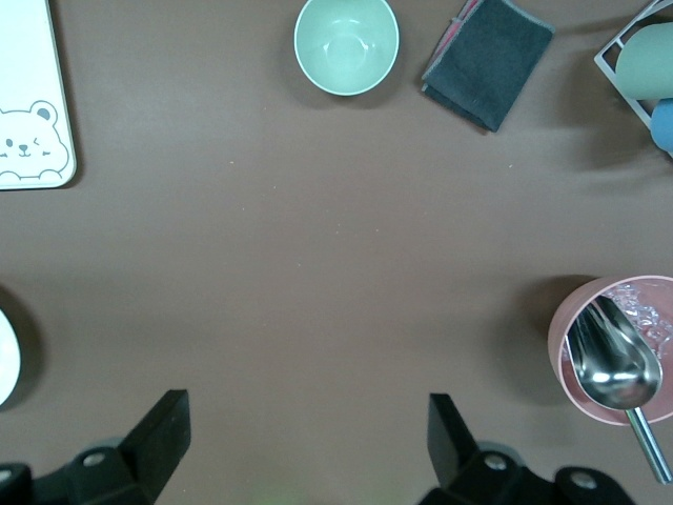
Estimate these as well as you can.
Going straight from the green bowl near (346, 45) to the folded dark cloth near (488, 58) covers 18 cm.
Looking through the camera, pixel (365, 182) is about 55 cm away.
In this image, the depth of pixel (656, 244) is roughly 56 cm.
